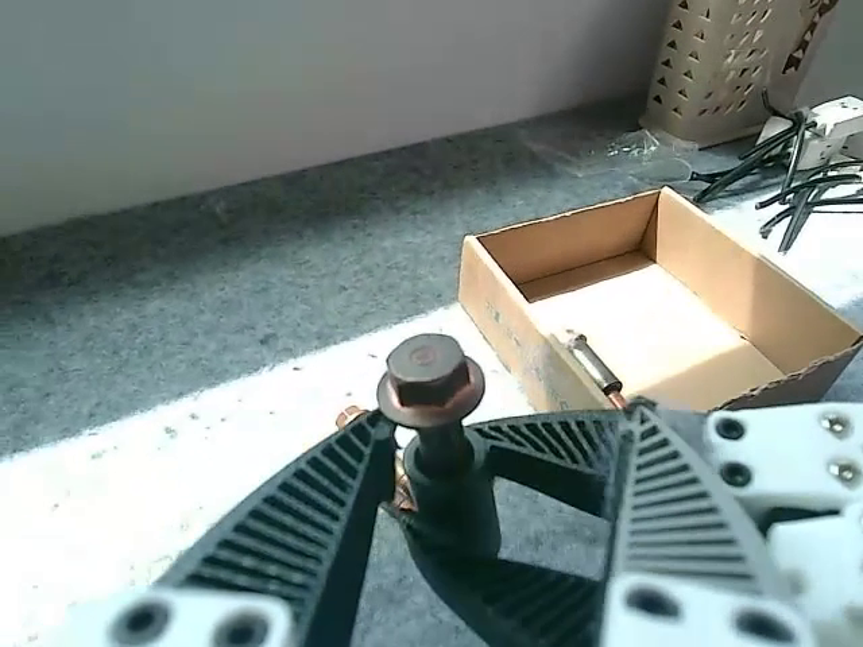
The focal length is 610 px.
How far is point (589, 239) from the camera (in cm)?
39.7
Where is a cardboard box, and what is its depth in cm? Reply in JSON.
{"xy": [703, 326], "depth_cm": 37.5}
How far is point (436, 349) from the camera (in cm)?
11.2
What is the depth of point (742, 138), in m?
0.549
